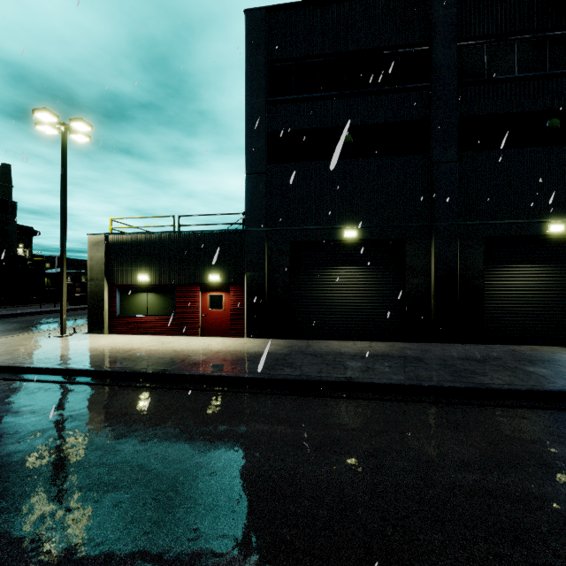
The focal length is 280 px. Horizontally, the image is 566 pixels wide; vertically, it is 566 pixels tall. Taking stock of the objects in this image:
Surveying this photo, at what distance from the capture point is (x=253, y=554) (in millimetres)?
2785

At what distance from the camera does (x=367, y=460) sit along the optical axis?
427cm

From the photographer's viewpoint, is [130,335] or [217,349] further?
[130,335]

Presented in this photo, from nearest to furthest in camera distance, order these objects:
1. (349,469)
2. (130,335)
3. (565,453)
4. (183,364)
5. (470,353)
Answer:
(349,469) < (565,453) < (183,364) < (470,353) < (130,335)

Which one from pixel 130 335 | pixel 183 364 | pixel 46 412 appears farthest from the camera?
pixel 130 335

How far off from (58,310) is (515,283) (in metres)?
36.0

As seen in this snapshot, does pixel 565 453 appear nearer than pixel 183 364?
Yes

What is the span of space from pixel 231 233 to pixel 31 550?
450 inches

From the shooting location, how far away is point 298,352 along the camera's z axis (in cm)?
1005

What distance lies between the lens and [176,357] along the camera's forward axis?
30.6ft

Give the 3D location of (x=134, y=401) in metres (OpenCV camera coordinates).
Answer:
(-3.39, 2.71, 6.48)

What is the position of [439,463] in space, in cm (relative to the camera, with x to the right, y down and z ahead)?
(232, 268, 419)

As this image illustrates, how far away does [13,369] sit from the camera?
27.3 feet

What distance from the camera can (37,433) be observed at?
5059mm

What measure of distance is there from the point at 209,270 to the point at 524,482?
1206 cm

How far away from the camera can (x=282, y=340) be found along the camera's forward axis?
1213 cm

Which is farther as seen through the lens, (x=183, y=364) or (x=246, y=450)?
(x=183, y=364)

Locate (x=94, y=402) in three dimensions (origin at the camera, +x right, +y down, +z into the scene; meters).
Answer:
(-4.26, 2.71, 6.39)

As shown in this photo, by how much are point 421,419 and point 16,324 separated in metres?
25.4

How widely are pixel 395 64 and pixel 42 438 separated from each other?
1689 cm

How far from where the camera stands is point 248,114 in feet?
42.1

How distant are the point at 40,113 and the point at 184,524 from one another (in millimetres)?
16482

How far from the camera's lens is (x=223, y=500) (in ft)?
11.4
